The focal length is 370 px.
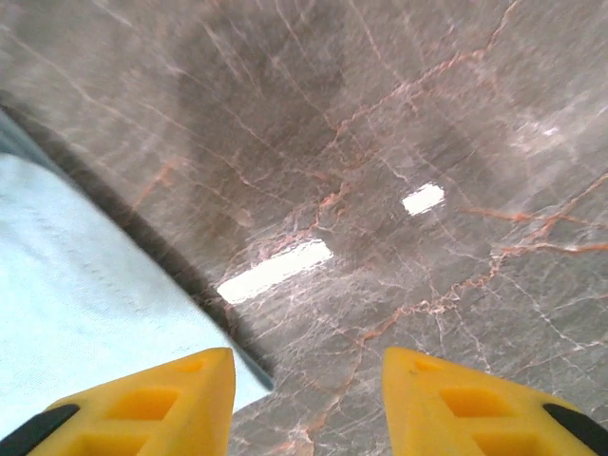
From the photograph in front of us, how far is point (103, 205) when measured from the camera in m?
0.101

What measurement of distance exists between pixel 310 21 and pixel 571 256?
10.7 centimetres

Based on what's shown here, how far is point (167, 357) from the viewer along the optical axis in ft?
0.403

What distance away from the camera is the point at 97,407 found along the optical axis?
64mm

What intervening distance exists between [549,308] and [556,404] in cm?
7.5

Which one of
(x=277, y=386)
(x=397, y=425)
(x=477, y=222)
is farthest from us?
(x=277, y=386)

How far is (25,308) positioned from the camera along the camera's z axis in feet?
0.360

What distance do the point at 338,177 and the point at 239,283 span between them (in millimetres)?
45

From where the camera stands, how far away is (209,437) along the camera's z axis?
0.072 meters

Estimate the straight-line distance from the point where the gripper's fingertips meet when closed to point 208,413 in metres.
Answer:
0.030

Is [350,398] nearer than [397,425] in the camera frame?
No

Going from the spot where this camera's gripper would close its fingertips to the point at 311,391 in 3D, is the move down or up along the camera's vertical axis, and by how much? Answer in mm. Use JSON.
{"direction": "down", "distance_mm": 27}

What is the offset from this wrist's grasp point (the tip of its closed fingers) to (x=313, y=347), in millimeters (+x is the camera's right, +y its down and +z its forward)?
(1, 7, 34)

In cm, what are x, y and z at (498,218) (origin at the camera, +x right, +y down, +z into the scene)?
(5.7, -0.2, 11.1)

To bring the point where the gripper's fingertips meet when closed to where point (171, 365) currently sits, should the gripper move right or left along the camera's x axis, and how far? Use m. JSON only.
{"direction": "left", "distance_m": 0.030}

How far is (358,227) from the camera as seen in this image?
109 millimetres

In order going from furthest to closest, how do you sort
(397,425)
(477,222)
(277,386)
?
1. (277,386)
2. (477,222)
3. (397,425)

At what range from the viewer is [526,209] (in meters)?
0.110

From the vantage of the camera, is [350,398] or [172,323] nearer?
[172,323]

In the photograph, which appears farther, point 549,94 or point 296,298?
point 296,298

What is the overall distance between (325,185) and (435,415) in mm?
62

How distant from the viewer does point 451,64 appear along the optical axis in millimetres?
91

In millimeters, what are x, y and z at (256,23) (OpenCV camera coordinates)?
(-12, -46, 85)

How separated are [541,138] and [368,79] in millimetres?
52

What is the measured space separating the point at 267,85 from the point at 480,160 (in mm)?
61

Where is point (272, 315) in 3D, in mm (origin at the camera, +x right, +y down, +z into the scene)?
(-12, 30, 121)

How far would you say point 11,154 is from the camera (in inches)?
3.56
